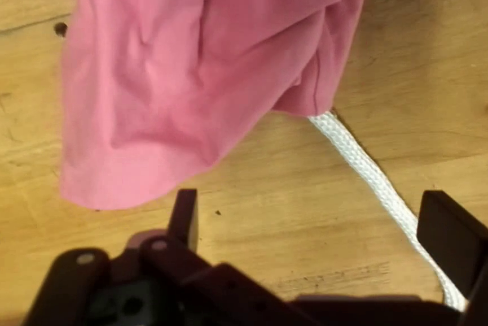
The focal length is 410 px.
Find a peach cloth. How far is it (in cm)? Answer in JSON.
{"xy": [214, 22], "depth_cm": 23.0}
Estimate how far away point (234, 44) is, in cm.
22.9
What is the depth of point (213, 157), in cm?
23.6
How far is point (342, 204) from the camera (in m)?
0.31
